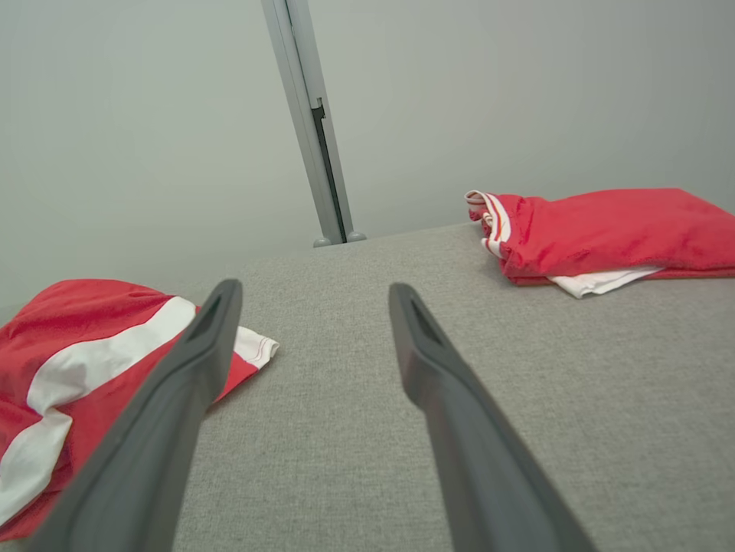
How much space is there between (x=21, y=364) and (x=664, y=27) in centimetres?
84.1

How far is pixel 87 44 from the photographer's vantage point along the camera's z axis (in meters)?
0.562

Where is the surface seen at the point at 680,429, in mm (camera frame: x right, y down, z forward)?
(161, 79, 207)

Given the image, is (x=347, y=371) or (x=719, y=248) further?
(x=719, y=248)

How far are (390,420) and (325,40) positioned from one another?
575 mm

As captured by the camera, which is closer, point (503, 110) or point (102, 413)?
point (102, 413)

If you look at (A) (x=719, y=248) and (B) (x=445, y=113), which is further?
(B) (x=445, y=113)

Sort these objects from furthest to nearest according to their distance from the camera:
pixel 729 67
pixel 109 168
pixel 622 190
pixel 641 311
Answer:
pixel 109 168 → pixel 729 67 → pixel 622 190 → pixel 641 311

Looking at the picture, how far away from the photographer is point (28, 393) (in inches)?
7.80

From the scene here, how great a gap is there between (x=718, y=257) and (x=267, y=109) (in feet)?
1.983

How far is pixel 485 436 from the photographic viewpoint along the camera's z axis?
0.068 metres

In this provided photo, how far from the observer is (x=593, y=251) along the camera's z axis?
306 mm

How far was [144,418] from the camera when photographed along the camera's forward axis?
60 mm

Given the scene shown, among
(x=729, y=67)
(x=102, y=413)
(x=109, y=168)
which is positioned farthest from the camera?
(x=109, y=168)

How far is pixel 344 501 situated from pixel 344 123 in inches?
23.00

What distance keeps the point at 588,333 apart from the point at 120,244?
0.860 meters

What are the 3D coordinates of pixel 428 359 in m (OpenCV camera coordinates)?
(0.013, 0.018, 0.083)

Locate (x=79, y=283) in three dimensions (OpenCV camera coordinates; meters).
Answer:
(-0.235, 0.006, 0.276)

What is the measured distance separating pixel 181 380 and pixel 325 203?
669 mm

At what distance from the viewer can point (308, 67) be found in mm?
593

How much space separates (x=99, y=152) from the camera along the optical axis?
0.657 m

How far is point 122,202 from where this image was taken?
71.2 centimetres

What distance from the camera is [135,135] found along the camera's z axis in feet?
2.108
